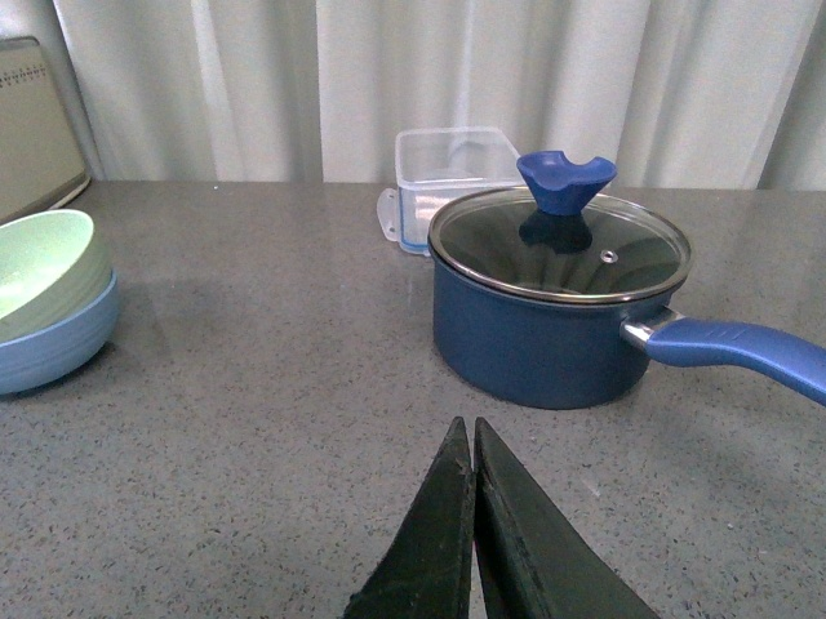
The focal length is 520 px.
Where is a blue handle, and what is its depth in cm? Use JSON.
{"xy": [563, 186], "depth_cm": 30.5}
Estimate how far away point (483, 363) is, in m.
0.33
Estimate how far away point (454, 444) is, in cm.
9.0
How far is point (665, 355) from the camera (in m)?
0.27
